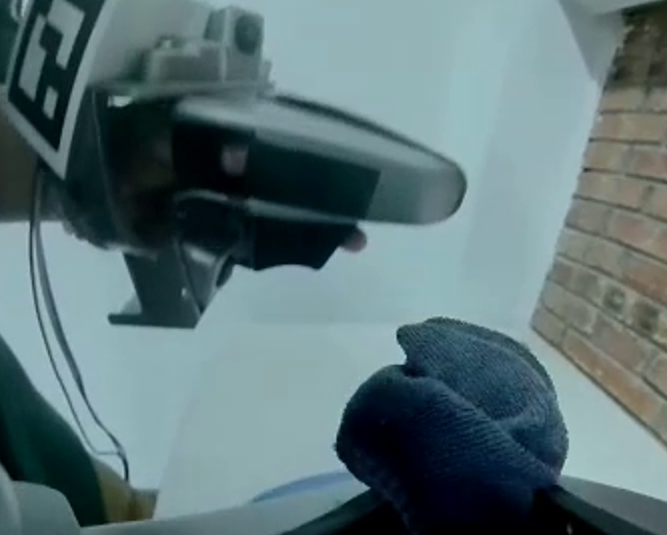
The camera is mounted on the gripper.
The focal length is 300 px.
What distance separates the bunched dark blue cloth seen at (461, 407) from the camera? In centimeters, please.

About 7.4 cm from the camera.

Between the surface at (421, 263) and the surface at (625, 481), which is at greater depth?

The surface at (421, 263) sits farther back.

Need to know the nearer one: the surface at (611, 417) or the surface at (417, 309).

The surface at (611, 417) is closer to the camera.

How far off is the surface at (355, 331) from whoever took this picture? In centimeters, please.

The surface at (355, 331) sits about 51.8 cm away.

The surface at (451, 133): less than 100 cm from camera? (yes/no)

Yes.

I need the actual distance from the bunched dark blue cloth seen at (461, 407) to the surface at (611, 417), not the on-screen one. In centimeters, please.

Approximately 44.2 cm.

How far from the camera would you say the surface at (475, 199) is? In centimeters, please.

The camera is 49.9 cm from the surface at (475, 199).

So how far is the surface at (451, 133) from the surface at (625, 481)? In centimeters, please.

The distance is about 57.6 cm.

